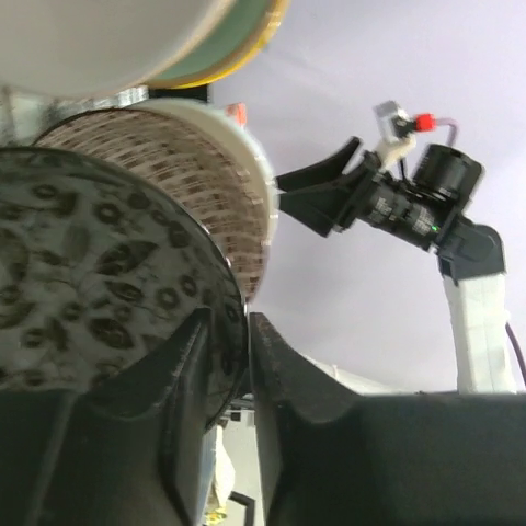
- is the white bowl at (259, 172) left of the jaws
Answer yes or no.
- no
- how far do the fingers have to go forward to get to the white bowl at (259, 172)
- approx. 0.101 m
